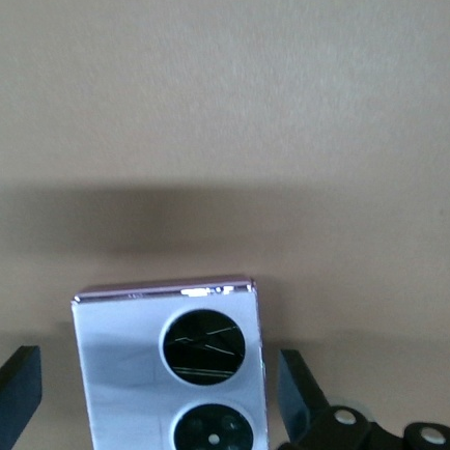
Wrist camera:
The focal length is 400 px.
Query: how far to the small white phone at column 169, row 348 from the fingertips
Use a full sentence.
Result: The gap from the gripper tips to the small white phone at column 169, row 348 is around 1.1 centimeters.
